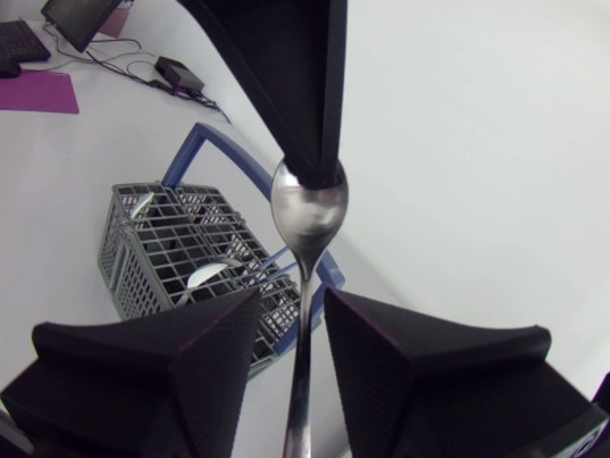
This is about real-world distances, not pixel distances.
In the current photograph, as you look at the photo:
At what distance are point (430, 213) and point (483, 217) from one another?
135 millimetres

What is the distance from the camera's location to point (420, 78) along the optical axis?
0.660 m

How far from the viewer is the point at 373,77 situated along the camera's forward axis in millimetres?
724

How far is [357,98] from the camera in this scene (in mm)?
756

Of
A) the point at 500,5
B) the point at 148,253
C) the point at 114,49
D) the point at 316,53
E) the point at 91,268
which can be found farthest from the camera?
the point at 114,49

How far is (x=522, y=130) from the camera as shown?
0.547 m

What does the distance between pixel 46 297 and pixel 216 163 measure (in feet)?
1.741

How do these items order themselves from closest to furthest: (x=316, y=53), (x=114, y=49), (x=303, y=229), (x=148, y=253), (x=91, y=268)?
(x=316, y=53) → (x=303, y=229) → (x=148, y=253) → (x=91, y=268) → (x=114, y=49)

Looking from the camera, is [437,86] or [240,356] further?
[437,86]

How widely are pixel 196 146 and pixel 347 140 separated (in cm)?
57.0

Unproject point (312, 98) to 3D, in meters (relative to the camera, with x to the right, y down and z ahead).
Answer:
(0.002, -0.037, 0.079)

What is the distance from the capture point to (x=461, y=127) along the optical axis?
24.74 inches

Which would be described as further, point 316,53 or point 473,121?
point 473,121

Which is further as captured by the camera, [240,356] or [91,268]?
[91,268]

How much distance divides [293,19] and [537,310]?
0.807 meters

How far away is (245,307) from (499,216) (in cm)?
70.7

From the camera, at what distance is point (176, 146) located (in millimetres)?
646

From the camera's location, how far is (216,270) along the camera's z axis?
0.225 m

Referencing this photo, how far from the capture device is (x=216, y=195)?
0.365 meters

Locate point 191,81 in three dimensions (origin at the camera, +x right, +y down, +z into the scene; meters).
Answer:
(-0.407, -0.527, 0.933)

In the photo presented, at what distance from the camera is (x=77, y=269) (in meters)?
0.282

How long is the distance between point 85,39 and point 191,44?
2.036ft

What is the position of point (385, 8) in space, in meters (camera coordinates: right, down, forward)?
(0.236, -0.622, 0.667)
